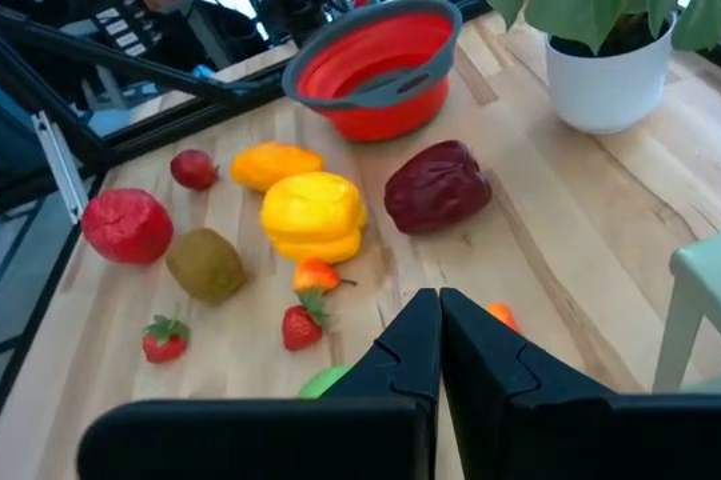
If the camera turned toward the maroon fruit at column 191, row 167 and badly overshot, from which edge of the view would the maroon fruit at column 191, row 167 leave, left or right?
right
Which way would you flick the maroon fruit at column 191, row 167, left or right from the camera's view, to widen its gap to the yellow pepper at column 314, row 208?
left
